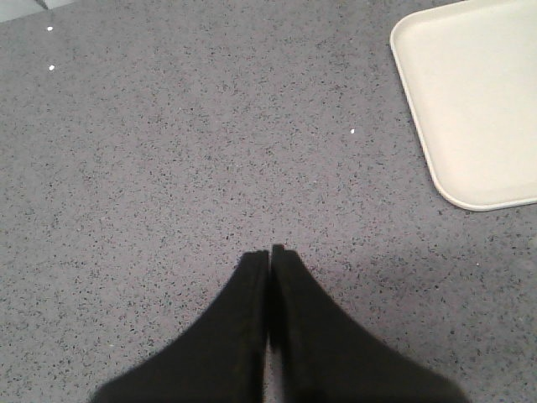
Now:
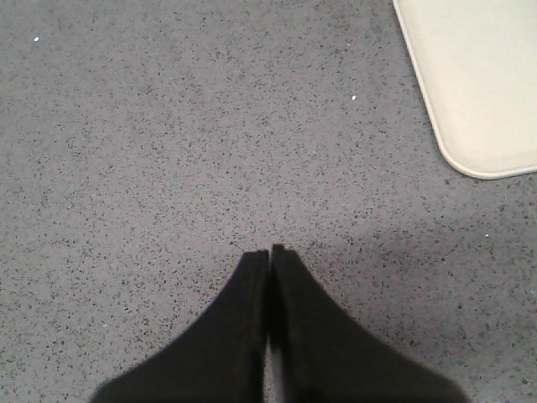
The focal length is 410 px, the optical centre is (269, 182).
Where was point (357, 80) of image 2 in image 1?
[355, 114]
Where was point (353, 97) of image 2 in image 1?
[352, 131]
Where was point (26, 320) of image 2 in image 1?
[33, 339]
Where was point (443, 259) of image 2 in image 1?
[436, 286]
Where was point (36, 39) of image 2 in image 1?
[51, 67]
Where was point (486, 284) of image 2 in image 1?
[477, 310]
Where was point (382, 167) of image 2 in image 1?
[379, 197]
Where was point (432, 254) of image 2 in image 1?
[426, 281]
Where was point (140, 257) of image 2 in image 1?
[146, 279]
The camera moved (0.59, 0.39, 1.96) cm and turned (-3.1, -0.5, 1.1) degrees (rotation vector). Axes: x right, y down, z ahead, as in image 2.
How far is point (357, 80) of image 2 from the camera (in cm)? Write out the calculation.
Match in image 1: (355, 114)
Lens distortion: small
With the camera's turn undone = (355, 114) rotated by (3.1, 0.5, -1.1) degrees = (358, 89)
Parallax in y = 89 - 80 = 9 px, too small to triangulate
Depth by eye ≈ 37.6 cm
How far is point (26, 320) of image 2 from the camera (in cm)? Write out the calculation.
Match in image 1: (33, 339)
Lens distortion: small
With the camera's turn undone = (33, 339) rotated by (3.1, 0.5, -1.1) degrees = (45, 318)
Parallax in x = 45 - 26 = 19 px
Pixels from centre = 45 - 269 = -224 px
Depth = (focal length · move right - pixels from centre · move ahead) / parallax = (410 · 0.59 - (-224) · 1.96) / 19 = (241.9 - (-439.04)) / 19 = 680.94 / 19 = 35.8 cm
